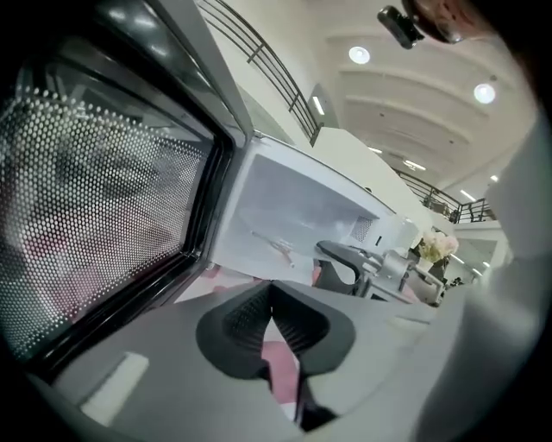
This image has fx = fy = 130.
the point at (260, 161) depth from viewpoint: 19 centimetres.
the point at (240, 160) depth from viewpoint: 16 centimetres.
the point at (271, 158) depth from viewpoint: 19 centimetres.
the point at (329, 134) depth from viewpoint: 320 centimetres.
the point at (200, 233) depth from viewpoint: 16 centimetres.
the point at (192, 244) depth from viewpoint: 15 centimetres.
